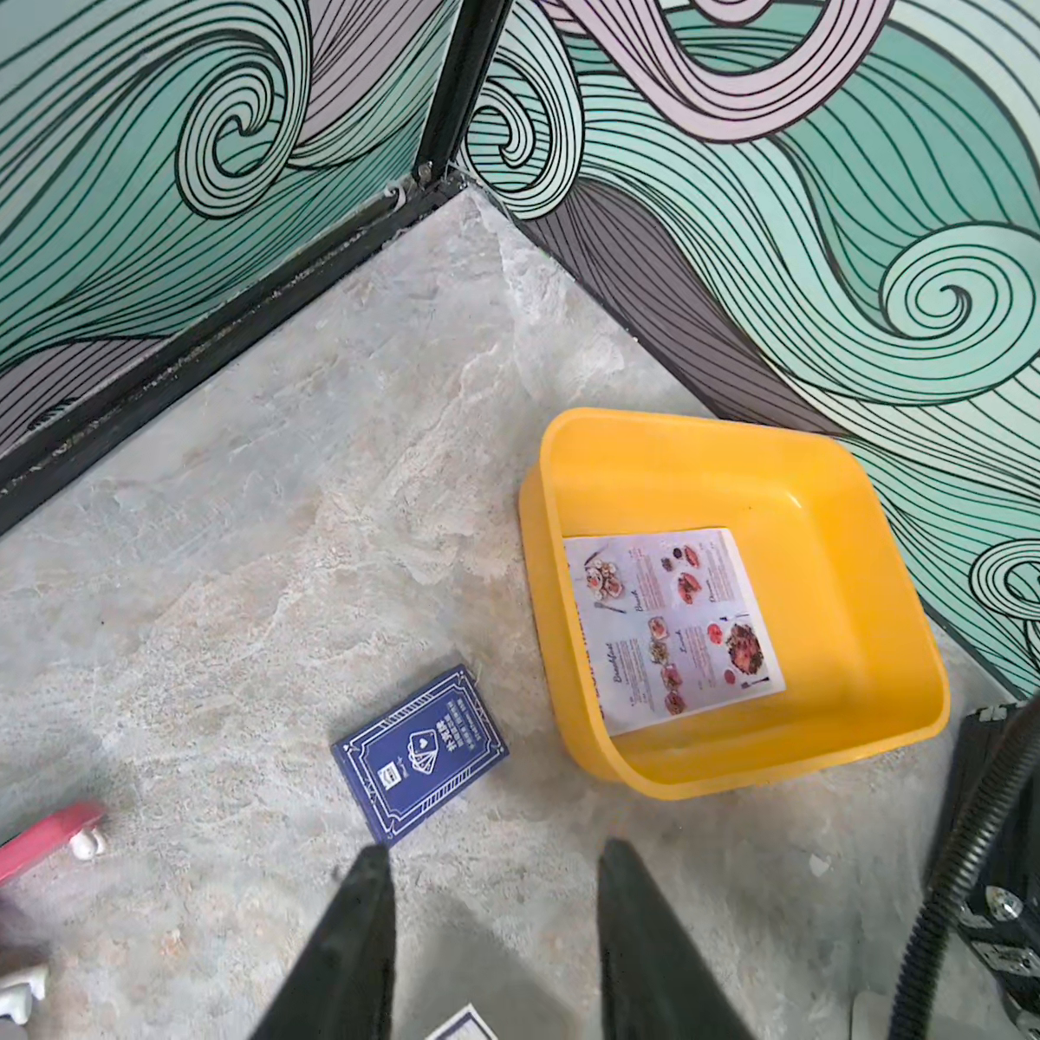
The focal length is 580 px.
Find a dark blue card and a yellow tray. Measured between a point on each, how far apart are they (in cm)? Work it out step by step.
Dark blue card: at (428, 745), depth ≈ 34.4 cm
Yellow tray: at (630, 474), depth ≈ 49.9 cm
Difference in the image plane ≈ 22.5 cm
Depth difference = 49.9 − 34.4 = 15.5 cm
Straight-line distance = √(difference in the image plane² + depth difference²) = √(22.5² + 15.5²) = 27.3 cm
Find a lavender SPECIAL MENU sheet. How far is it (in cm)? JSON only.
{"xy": [682, 655], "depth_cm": 46.4}
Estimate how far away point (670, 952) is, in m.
0.07
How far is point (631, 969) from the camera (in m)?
0.07
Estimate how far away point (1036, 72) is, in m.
0.37
